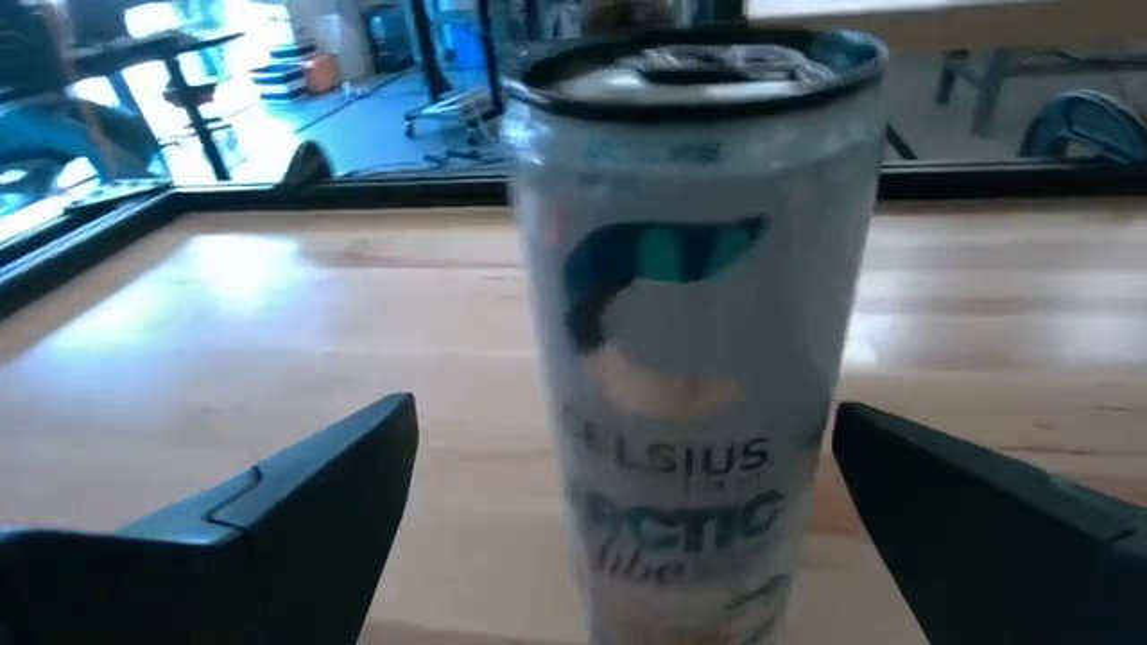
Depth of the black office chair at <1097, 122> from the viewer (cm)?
39.3 centimeters.
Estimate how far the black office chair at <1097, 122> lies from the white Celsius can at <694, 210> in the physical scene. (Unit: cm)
48.1 centimeters.
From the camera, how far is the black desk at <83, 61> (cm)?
187.7 centimeters.
